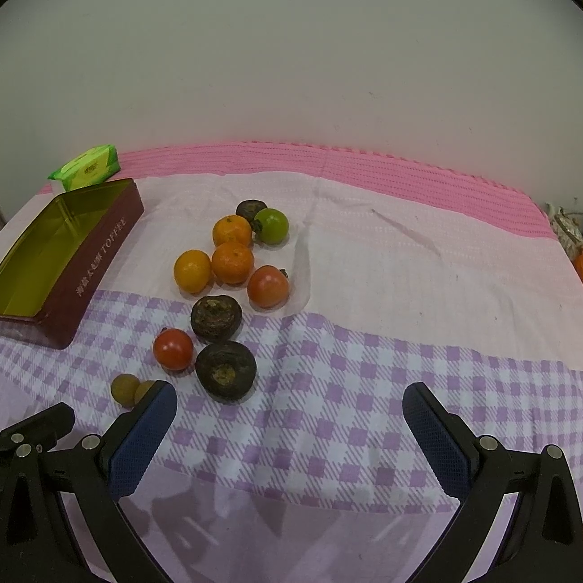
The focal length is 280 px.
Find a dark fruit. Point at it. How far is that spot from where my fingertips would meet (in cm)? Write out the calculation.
Where the fingertips would meet: pixel (290, 379), depth ≈ 12.9 cm
Dark fruit: pixel (226, 367), depth ≈ 18.1 cm
Forward = object depth - fingertip depth = 18.1 - 12.9 = 5.2 cm
Right of the fingertips ≈ -4.3 cm
Down from the fingertips ≈ 0.7 cm
Distance = √(forward² + right² + down²) = √(5.2² + (-4.3)² + 0.7²) = 6.8 cm
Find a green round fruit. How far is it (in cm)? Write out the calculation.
Position in the image: (271, 225)
Edges: (254, 219), (287, 232)
Size in the image = √((287 - 254)² + (232 - 219)²) = 35 px
Real size ≈ 3.6 cm
Distance = focal length · real size / size in the image = 280 · 3.6 / 35 = 28.8 cm
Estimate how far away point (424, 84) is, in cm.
32.5
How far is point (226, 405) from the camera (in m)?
0.188
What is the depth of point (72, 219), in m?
0.337
